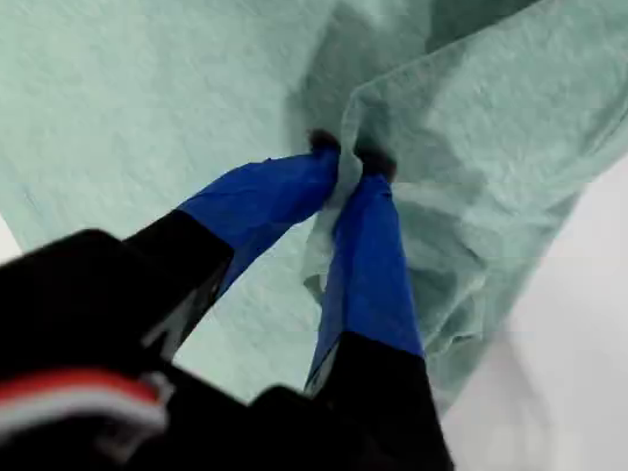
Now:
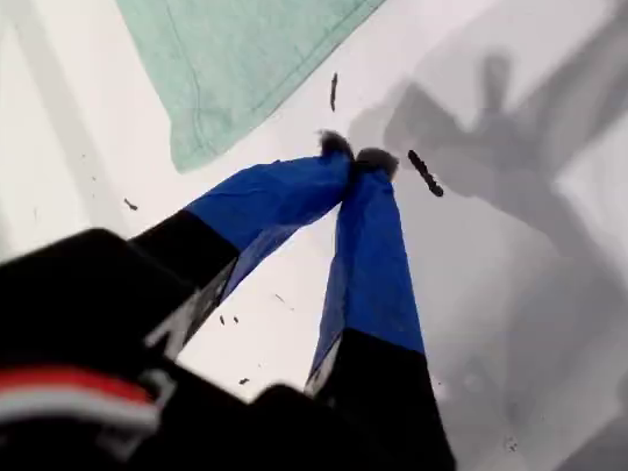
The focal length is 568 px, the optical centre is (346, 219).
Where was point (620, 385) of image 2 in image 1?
out of view
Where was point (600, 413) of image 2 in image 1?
out of view
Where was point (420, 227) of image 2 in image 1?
out of view
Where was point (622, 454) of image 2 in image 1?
out of view
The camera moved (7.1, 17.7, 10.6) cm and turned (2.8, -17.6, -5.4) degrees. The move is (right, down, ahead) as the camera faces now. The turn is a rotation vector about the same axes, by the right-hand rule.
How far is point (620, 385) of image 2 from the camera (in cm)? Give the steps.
In image 1: out of view, so can't triangulate
Depth by eye ≈ 16.0 cm
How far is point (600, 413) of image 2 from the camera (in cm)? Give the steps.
In image 1: out of view, so can't triangulate
Depth by eye ≈ 16.6 cm
